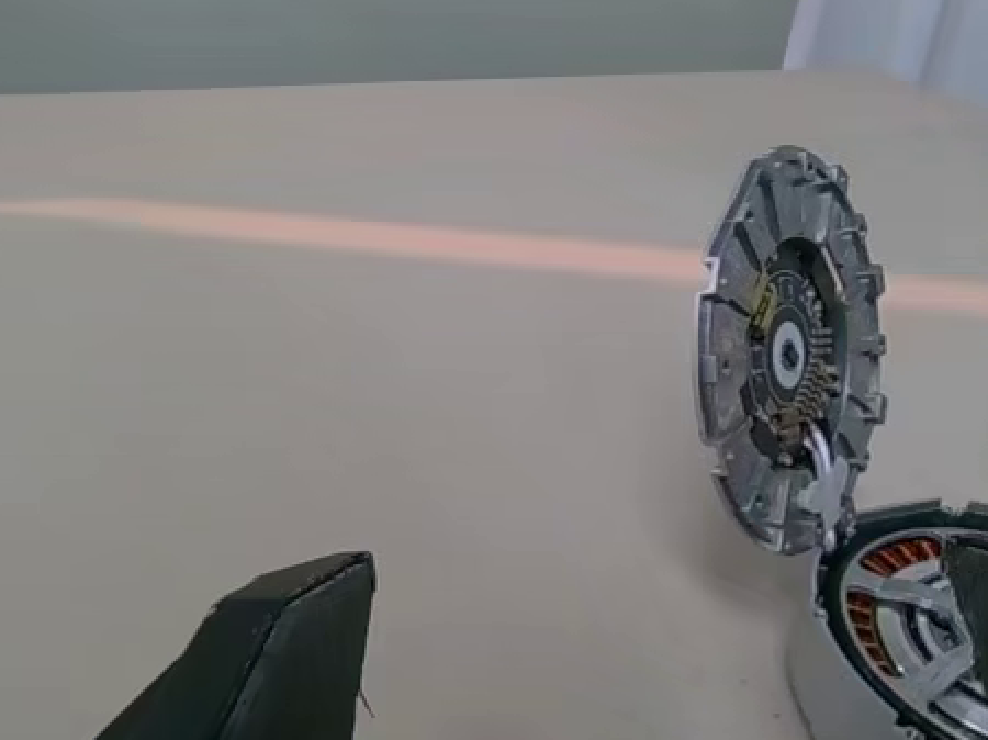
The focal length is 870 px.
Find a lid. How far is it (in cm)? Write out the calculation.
Location: (789, 304)
Edges: (790, 148), (790, 552)
Size in the image = 552 − 148 = 404 px
True size ≈ 8.2 cm
Depth = focal length × true size ÷ size in the image = 870 × 8.2 ÷ 404 = 17.7 cm
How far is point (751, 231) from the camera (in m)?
0.165
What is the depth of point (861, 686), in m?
0.170
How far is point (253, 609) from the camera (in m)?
0.079
